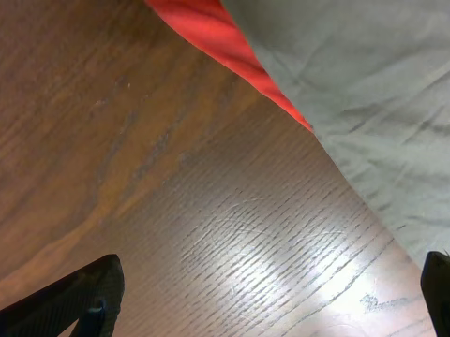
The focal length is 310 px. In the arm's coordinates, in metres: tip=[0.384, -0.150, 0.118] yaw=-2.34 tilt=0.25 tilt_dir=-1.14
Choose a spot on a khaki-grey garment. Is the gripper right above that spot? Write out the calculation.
Khaki-grey garment: at (426, 82)
Going straight down, the gripper lands at: (254, 182)
Offset right in the picture ≈ 0.109 m
Offset up in the picture ≈ 0.069 m
Picture right, in the arm's axes = (cos(yaw), sin(yaw)) = (cos(-2.34), sin(-2.34)) = (-0.696, -0.718)
Picture up, in the arm's axes = (-sin(yaw), cos(yaw)) = (0.718, -0.696)
Move = offset right · picture right + offset up · picture up = 0.109 · (-0.696, -0.718) + 0.069 · (0.718, -0.696) = (-0.026, -0.126) m
Target = tip + move = (0.384, -0.150) + (-0.026, -0.126) = (0.358, -0.276) m
Distance to move = √((-0.026)² + (-0.126)²) = 0.129 m
Lined up (within 0.02 m)? 0.129 ≥ 0.02, so no
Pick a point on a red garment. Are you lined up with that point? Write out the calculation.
Red garment: at (199, 18)
Going straight down, the gripper lands at: (254, 182)
Offset right in the picture ≈ -0.033 m
Offset up in the picture ≈ 0.106 m
Picture right, in the arm's axes = (cos(yaw), sin(yaw)) = (cos(-2.34), sin(-2.34)) = (-0.696, -0.718)
Picture up, in the arm's axes = (-sin(yaw), cos(yaw)) = (0.718, -0.696)
Move = offset right · picture right + offset up · picture up = -0.033 · (-0.696, -0.718) + 0.106 · (0.718, -0.696) = (0.099, -0.050) m
Target = tip + move = (0.384, -0.150) + (0.099, -0.050) = (0.483, -0.200) m
Distance to move = √(0.099² + (-0.050)²) = 0.111 m
Lined up (within 0.02 m)? 0.111 ≥ 0.02, so no
